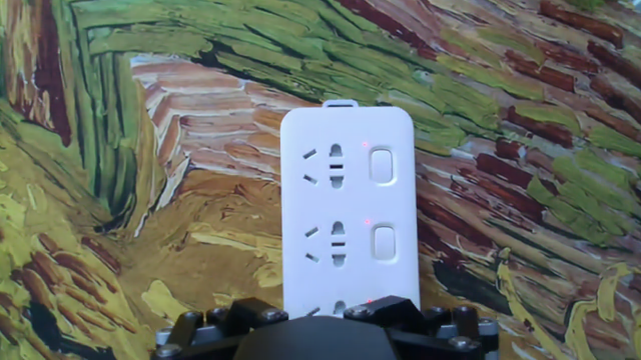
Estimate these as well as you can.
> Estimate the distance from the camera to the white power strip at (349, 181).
24.3 centimeters.
